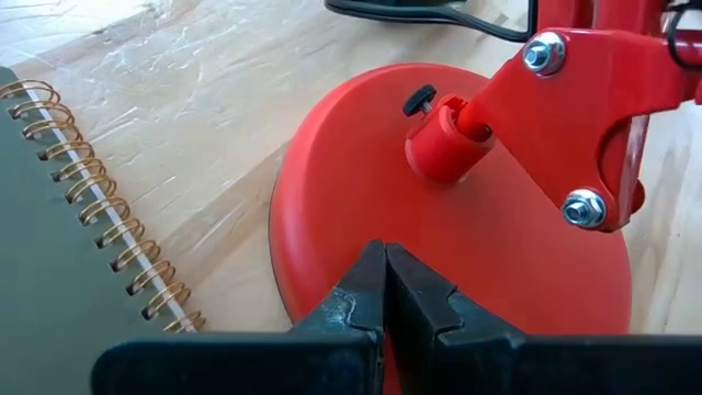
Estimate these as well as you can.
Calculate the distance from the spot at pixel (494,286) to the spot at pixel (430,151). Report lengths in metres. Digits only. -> 0.05
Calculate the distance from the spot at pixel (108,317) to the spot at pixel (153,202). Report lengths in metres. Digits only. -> 0.04
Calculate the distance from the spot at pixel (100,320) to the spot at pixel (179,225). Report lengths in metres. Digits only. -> 0.03
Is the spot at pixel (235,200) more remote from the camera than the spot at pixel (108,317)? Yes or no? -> yes
